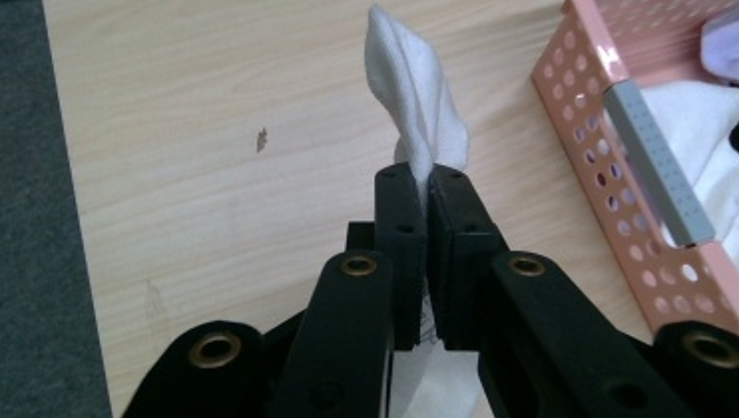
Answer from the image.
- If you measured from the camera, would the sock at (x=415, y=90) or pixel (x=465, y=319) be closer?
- pixel (x=465, y=319)
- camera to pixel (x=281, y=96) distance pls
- about 27.9 cm
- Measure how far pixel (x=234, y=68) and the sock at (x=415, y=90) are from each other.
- about 19.8 cm
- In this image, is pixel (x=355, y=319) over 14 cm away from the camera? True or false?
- false
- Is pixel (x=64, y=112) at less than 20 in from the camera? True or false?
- true
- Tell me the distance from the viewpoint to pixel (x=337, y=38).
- about 29.1 cm
